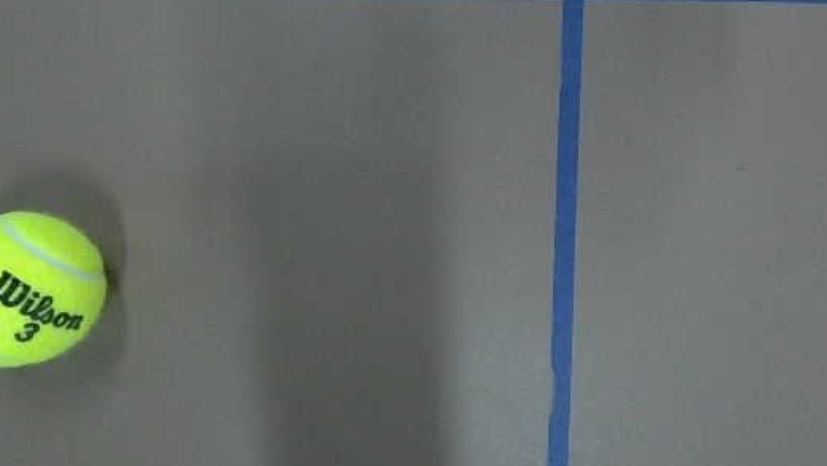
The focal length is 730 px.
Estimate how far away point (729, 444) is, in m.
0.35
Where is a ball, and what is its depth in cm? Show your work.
Position in the image: (46, 275)
Endpoints: (48, 216), (48, 359)
Apparent size = 359 - 216 = 143 px
Actual size ≈ 6.2 cm
Distance = focal length × actual size / apparent size = 730 × 6.2 / 143 = 31.7 cm
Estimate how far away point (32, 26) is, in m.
0.36
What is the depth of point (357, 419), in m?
0.36
